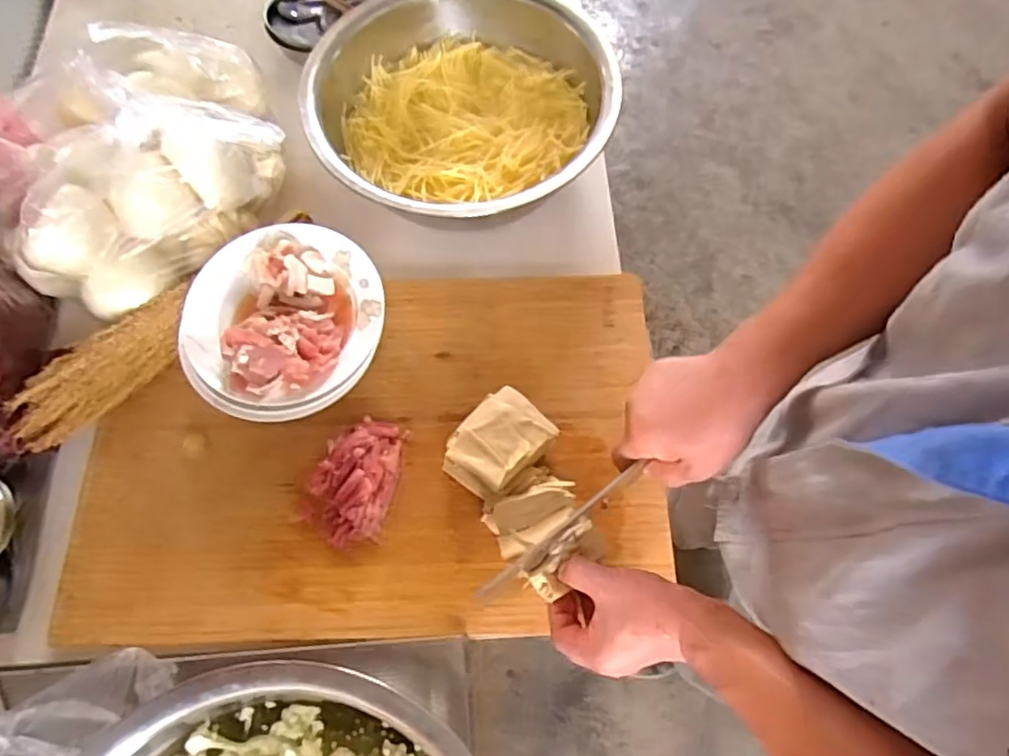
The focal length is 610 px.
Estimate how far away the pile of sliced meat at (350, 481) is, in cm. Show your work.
Opposite edges: (376, 421), (332, 544)
Real size ≈ 12.9 cm
Size in the image = √((376 - 332)² + (544 - 421)²) = 131 px
Distance from the camera = focal length · real size / size in the image = 610 · 12.9 / 131 = 60.1 cm
